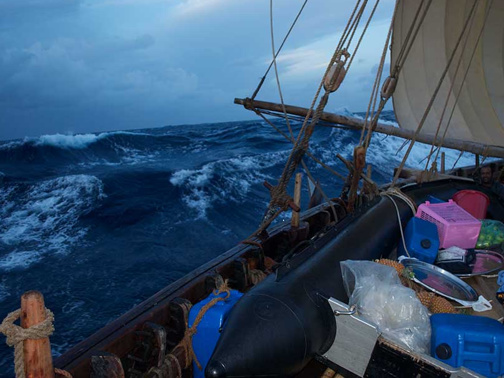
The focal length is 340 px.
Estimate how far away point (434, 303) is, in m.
2.588
